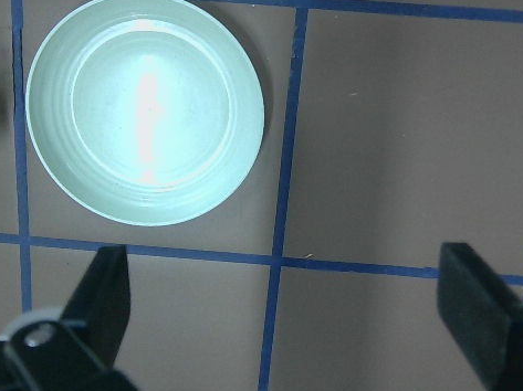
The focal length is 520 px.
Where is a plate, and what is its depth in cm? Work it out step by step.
Pixel: (144, 102)
Edges: (25, 108), (263, 108)
Size in pixels = 263 − 25 = 238 px
Real size ≈ 19.5 cm
Depth = focal length × real size / size in pixels = 520 × 19.5 / 238 = 42.6 cm
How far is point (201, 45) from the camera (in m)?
0.420
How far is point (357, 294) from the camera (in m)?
0.486
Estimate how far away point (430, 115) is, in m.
0.438
